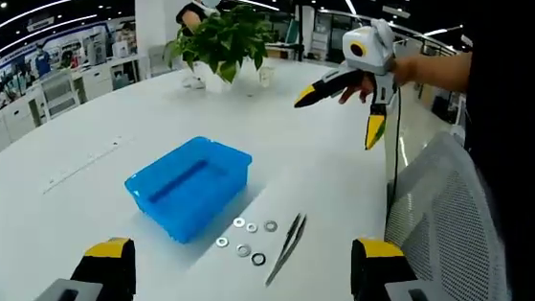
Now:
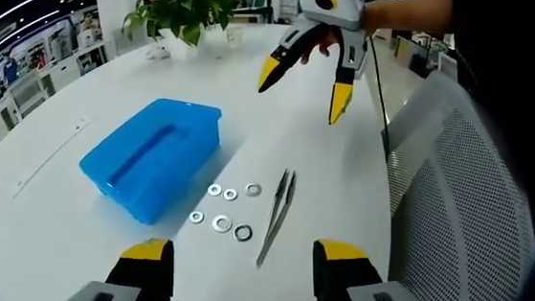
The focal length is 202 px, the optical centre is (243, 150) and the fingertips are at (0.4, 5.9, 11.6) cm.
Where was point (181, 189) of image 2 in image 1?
[212, 218]
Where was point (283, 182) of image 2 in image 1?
[295, 223]
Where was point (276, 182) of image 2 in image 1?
[289, 222]
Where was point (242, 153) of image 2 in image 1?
[265, 194]
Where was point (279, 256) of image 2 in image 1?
[285, 280]
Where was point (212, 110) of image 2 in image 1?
[245, 156]
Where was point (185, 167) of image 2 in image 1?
[217, 201]
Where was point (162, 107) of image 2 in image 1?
[200, 144]
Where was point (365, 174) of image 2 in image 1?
[366, 222]
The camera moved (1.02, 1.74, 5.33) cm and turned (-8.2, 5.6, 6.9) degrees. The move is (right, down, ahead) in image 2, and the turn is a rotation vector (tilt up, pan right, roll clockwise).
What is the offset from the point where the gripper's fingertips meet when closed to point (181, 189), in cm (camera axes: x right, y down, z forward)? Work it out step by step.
In image 1: (212, 218)
Lens distortion: small
Corrected for the turn = (212, 218) rotated by (8.2, -5.6, -6.9) degrees = (200, 192)
Disparity in x = 200 − 181 = 19 px
Pixels from centre = 200 − 243 = -43 px
Depth = (focal length × move right − pixels from centre × move ahead) / disparity = (202 × 1.02 − (-43) × 5.33) / 19 = (206.04 − (-229.19)) / 19 = 435.23 / 19 = 22.9 cm
Right of the camera ≈ -7.3 cm
Down from the camera ≈ 4.6 cm
From the fingertips = (right, down, depth) − fingertips = (-7.3, 4.6, 22.9) − (0.4, 5.9, 11.6) = (-7.7, -1.3, 11.3) cm
Between the fingers? no
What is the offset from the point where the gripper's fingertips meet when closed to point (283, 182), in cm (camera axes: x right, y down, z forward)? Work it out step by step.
In image 1: (295, 223)
Lens distortion: small
Corrected for the turn = (295, 223) rotated by (8.2, -5.6, -6.9) degrees = (279, 185)
Disparity in x = 279 − 283 = -4 px, too small to triangulate
Estimated depth ≈ 23.4 cm
Right of the camera ≈ 4.8 cm
Down from the camera ≈ 3.8 cm
From the fingertips = (right, down, depth) − fingertips = (4.8, 3.8, 23.4) − (0.4, 5.9, 11.6) = (4.4, -2.1, 11.8) cm
Between the fingers? no
